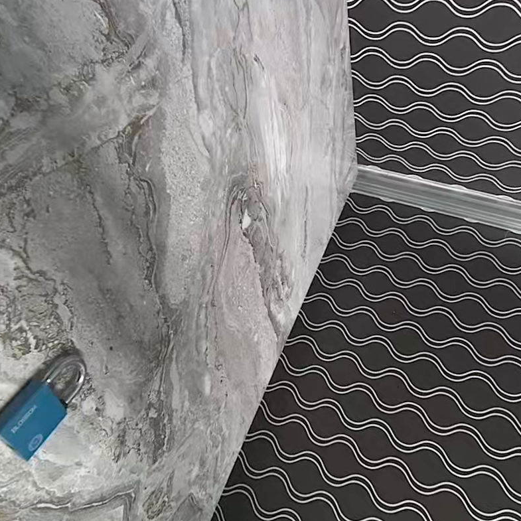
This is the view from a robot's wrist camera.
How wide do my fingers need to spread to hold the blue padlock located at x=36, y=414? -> approximately 1.3 in
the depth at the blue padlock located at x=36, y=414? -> approximately 10.6 in
